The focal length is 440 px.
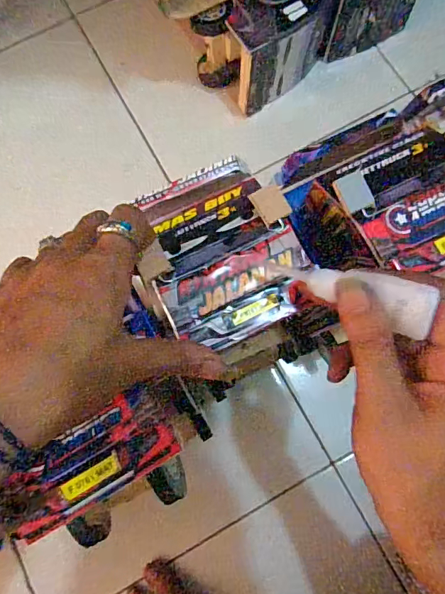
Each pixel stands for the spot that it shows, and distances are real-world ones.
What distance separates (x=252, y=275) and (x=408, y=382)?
4.38 inches

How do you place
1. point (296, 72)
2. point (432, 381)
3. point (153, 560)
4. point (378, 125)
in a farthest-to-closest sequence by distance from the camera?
point (296, 72) > point (153, 560) > point (378, 125) > point (432, 381)

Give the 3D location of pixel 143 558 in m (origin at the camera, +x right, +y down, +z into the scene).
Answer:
(-0.097, 0.319, 0.548)

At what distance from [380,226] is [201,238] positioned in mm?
118

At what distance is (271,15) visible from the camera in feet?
1.772

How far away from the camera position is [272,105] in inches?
25.58

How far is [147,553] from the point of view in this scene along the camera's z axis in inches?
21.68

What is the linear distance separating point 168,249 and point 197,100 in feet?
1.453

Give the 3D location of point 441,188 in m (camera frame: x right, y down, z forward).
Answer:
(0.145, -0.073, 0.290)

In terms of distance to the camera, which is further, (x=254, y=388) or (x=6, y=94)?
(x=6, y=94)

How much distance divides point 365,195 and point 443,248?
0.059 metres

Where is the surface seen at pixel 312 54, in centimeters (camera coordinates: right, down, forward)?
(13.1, -35.4, 62.2)

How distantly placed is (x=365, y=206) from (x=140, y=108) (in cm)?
49.3

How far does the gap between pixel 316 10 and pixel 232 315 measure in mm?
490

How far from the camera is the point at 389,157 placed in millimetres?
313

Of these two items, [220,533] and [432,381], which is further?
[220,533]

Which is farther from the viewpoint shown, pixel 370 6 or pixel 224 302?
pixel 370 6

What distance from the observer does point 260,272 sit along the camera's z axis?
0.923 feet

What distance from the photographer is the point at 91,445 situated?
0.861ft

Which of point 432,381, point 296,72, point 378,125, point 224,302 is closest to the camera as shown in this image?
point 432,381

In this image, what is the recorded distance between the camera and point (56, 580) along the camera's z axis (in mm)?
553

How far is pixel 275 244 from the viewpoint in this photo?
28.5 cm

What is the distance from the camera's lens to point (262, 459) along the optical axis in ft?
1.889
